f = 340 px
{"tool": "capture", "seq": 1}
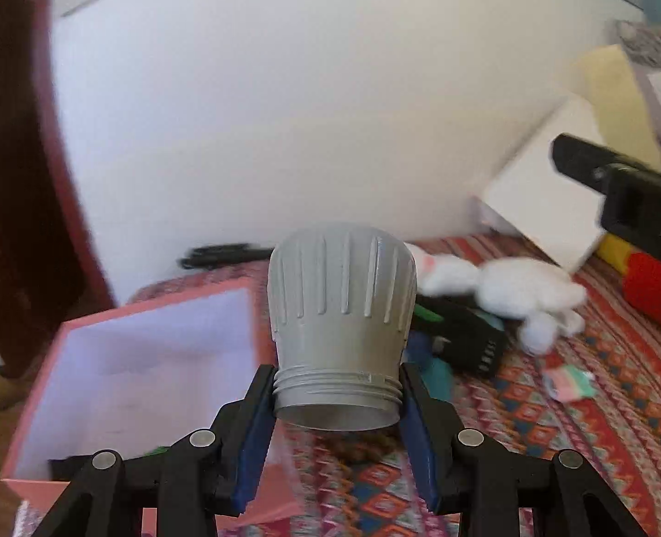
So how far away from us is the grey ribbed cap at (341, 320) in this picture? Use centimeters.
9.3 cm
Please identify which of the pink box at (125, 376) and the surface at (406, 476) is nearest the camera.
the surface at (406, 476)
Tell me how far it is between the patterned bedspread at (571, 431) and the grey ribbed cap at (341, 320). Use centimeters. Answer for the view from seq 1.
42.7 cm
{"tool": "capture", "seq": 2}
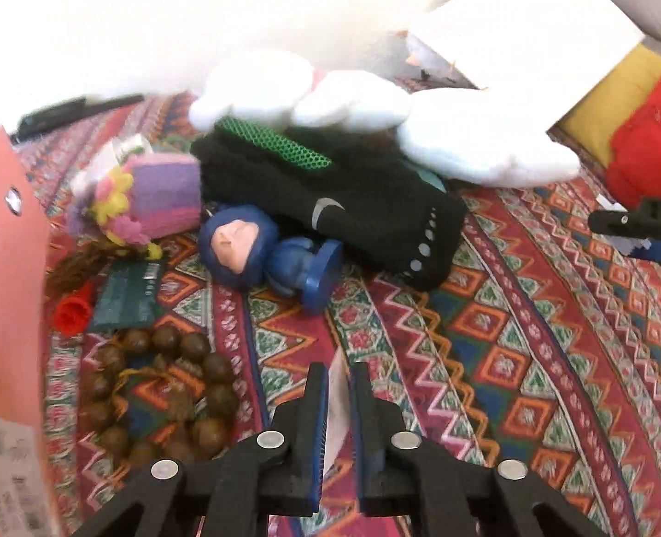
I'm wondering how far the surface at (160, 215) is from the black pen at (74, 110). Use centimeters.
50.0 cm
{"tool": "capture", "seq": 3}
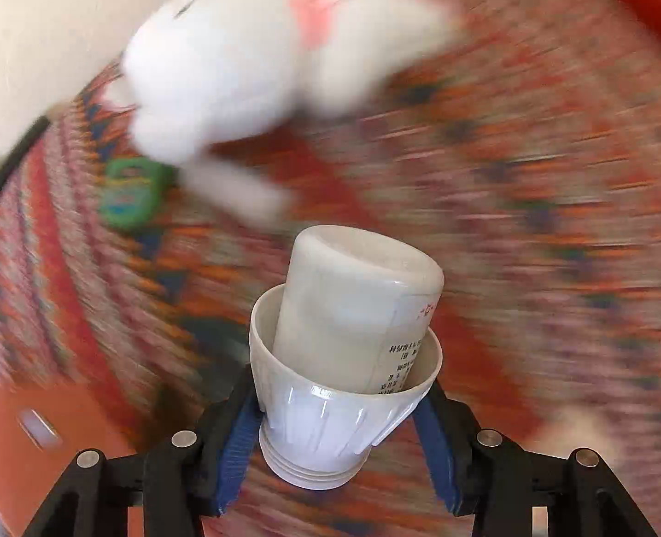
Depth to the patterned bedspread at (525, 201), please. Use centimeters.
19.4 cm
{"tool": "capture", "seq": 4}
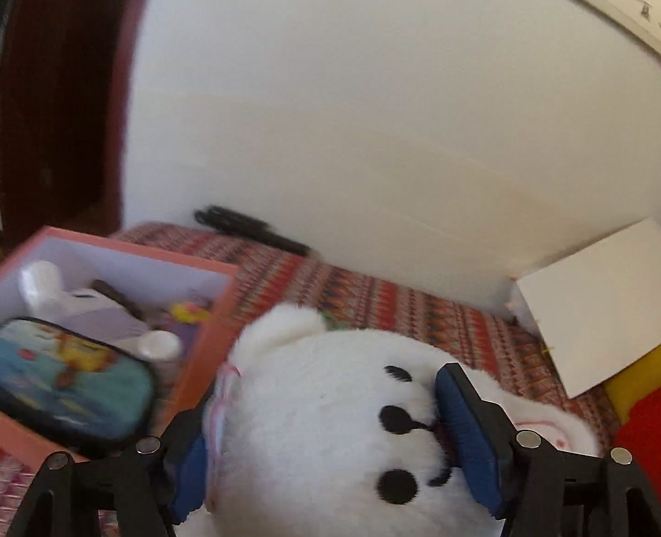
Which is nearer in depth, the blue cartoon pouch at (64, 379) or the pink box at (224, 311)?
the blue cartoon pouch
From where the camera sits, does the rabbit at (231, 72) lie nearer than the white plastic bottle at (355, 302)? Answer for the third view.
no
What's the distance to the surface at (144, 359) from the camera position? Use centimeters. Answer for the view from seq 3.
20.6 cm
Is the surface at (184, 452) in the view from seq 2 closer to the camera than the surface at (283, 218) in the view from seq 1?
yes
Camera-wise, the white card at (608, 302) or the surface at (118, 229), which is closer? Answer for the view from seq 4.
the white card at (608, 302)
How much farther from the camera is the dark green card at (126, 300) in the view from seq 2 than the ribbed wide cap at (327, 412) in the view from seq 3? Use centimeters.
13.8 cm
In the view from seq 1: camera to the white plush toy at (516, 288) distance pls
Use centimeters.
49.3 cm
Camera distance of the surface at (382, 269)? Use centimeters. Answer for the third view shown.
7.0 cm
